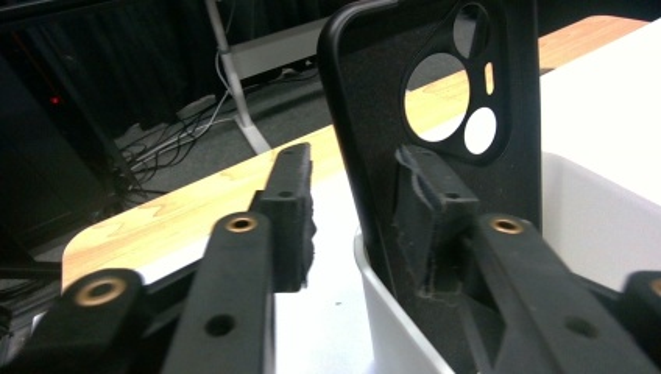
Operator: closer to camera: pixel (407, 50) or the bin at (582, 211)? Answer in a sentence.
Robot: In the depth comparison of pixel (407, 50) and the bin at (582, 211), the closer one is pixel (407, 50).
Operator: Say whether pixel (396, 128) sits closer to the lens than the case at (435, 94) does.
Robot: yes
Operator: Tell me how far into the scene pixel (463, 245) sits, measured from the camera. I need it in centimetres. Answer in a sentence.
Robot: Pixel (463, 245) is at a depth of 7.4 cm.
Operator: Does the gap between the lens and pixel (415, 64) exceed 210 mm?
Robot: no
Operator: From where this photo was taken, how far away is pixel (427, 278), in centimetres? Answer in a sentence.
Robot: Looking through the camera, pixel (427, 278) is about 7.9 cm away.
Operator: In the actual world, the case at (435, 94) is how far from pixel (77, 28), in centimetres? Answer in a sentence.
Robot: The 3D distance between the case at (435, 94) and pixel (77, 28) comes to 163.3 cm.
